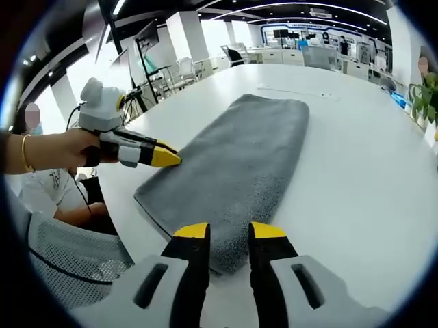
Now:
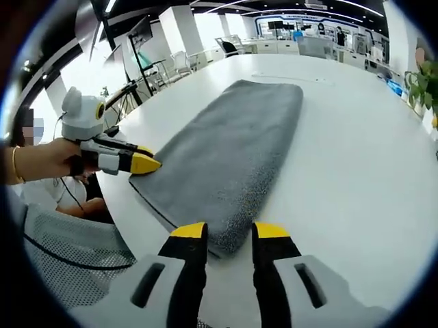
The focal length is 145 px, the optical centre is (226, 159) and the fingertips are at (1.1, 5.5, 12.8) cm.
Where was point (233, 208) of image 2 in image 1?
[237, 231]
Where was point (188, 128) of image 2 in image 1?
[193, 143]
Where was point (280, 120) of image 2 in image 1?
[287, 140]
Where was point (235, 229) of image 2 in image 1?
[239, 251]
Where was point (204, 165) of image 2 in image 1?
[210, 185]
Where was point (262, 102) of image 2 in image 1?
[269, 120]
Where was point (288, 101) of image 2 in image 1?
[294, 119]
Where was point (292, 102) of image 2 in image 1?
[299, 121]
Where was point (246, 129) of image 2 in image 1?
[253, 147]
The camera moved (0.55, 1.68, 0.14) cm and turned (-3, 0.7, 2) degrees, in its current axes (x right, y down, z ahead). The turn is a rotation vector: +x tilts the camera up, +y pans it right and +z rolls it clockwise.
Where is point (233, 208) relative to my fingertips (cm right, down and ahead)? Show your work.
Same point in image 1: (237, 231)
Lens distortion: too large to triangulate
Depth ≈ 13.8 cm
Right of the camera = (x - centre x) × depth / focal length = (233 - 226) × 13.8 / 145 = 0.7 cm
Down from the camera = (y - centre y) × depth / focal length = (208 - 159) × 13.8 / 145 = 4.7 cm
From the fingertips = (right, down, depth) - fingertips = (0.7, 4.7, 13.8) - (1.1, 5.5, 12.8) = (-0.4, -0.8, 1.0) cm
Is that point where the fingertips would close? maybe
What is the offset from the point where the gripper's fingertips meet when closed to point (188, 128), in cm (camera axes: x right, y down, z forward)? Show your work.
Same point in image 1: (193, 143)
Lens distortion: small
Without the rotation = (193, 143) rotated by (3, -0.7, -2) degrees = (190, 136)
Disparity in y = 136 - 128 = 8 px, too small to triangulate
Depth ≈ 25.1 cm
Right of the camera ≈ -6.8 cm
Down from the camera ≈ -5.7 cm
From the fingertips = (right, down, depth) - fingertips = (-6.8, -5.7, 25.1) - (1.1, 5.5, 12.8) = (-7.9, -11.2, 12.3) cm
Is that point where the fingertips would close? no
